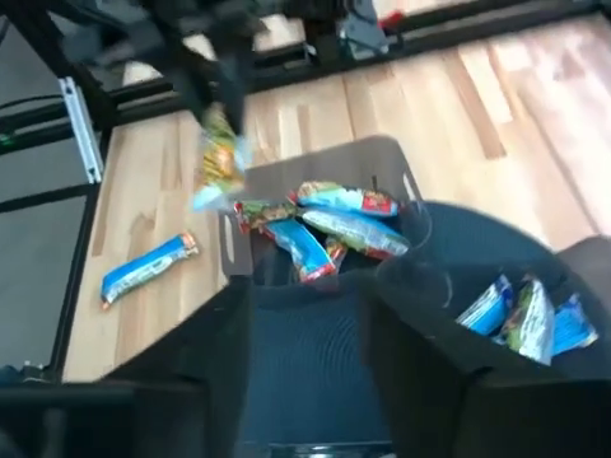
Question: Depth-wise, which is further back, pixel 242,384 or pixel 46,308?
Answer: pixel 46,308

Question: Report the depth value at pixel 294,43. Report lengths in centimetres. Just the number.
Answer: 63.9

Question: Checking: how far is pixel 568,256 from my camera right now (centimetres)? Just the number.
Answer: 36.5

